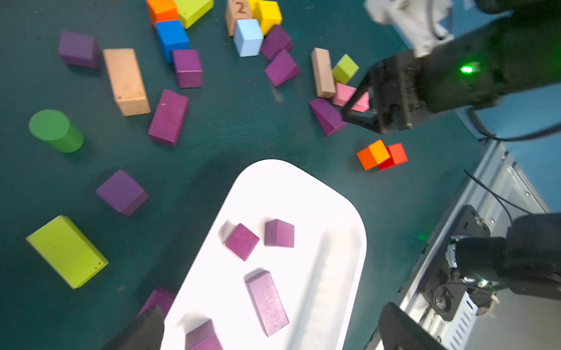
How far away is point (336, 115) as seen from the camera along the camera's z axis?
348 mm

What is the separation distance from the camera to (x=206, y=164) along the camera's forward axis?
0.876 feet

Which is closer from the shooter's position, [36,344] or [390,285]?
[36,344]

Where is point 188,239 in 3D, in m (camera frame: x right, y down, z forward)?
(-0.104, 0.069, 0.239)

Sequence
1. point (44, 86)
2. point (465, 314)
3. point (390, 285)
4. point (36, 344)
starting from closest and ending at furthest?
point (36, 344)
point (44, 86)
point (390, 285)
point (465, 314)

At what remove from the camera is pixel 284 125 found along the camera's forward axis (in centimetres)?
32.2

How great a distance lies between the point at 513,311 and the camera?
40.7 cm

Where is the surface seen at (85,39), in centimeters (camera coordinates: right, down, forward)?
(-21.4, -13.8, 23.5)

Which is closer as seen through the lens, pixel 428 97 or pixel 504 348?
pixel 428 97

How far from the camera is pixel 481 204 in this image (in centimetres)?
44.2

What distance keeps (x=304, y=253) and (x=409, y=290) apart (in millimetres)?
185

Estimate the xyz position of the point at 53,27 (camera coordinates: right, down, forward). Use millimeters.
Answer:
(-255, -156, 241)

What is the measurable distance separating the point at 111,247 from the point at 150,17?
0.865 ft

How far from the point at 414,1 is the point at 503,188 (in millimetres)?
470

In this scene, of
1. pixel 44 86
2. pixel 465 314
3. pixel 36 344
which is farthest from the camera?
pixel 465 314

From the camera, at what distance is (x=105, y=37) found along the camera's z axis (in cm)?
25.9

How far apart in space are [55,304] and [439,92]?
0.389 metres

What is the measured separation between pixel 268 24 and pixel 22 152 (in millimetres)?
324

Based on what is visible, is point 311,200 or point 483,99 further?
point 311,200

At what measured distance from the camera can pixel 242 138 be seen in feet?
0.961

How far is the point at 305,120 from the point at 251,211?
15.7 cm

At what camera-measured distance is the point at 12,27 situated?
226 millimetres

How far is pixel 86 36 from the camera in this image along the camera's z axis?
236 millimetres
